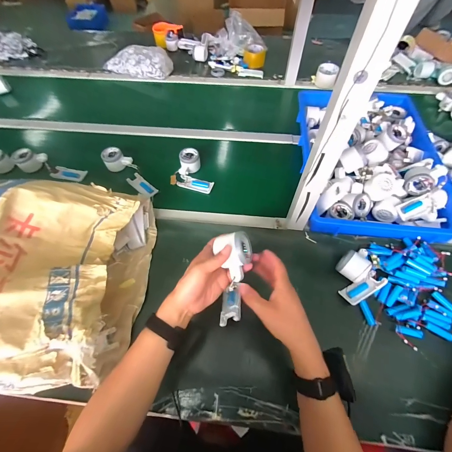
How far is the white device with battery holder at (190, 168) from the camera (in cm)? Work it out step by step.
Opposite edges: (171, 175), (213, 187)
Physical span ≈ 12.9 cm
Apparent span = √((213 − 171)² + (187 − 175)²) = 44 px
Focal length ≈ 240 px
Depth = focal length × physical span ÷ apparent span = 240 × 12.9 ÷ 44 = 70.4 cm
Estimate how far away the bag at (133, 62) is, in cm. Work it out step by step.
Opposite edges: (104, 64), (173, 70)
Physical span ≈ 29.6 cm
Apparent span = √((173 − 104)² + (70 − 64)²) = 69 px
Depth = focal length × physical span ÷ apparent span = 240 × 29.6 ÷ 69 = 103.0 cm
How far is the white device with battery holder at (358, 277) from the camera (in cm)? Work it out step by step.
Opposite edges: (341, 258), (374, 293)
Physical span ≈ 10.6 cm
Apparent span = √((374 − 341)² + (293 − 258)²) = 48 px
Depth = focal length × physical span ÷ apparent span = 240 × 10.6 ÷ 48 = 53.0 cm
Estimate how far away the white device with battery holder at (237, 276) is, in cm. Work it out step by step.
Opposite edges: (230, 233), (238, 321)
Physical span ≈ 16.1 cm
Apparent span = √((238 − 230)² + (321 − 233)²) = 88 px
Depth = focal length × physical span ÷ apparent span = 240 × 16.1 ÷ 88 = 43.9 cm
